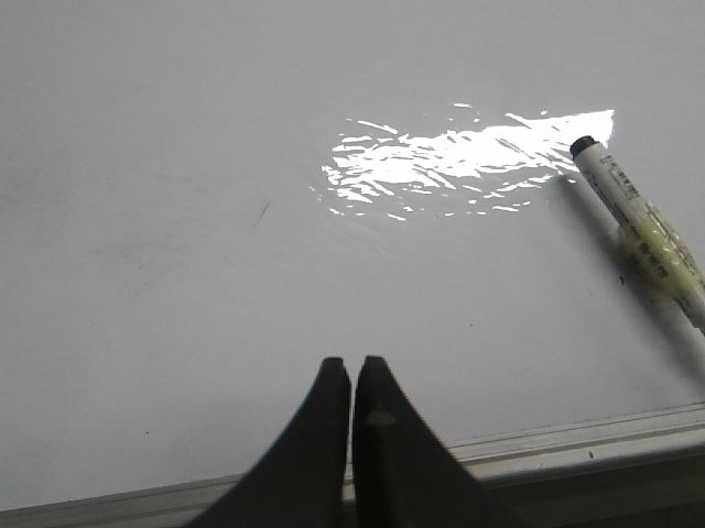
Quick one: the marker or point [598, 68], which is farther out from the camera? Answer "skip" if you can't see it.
Point [598, 68]
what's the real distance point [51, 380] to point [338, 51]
23.1 centimeters
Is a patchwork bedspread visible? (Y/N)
N
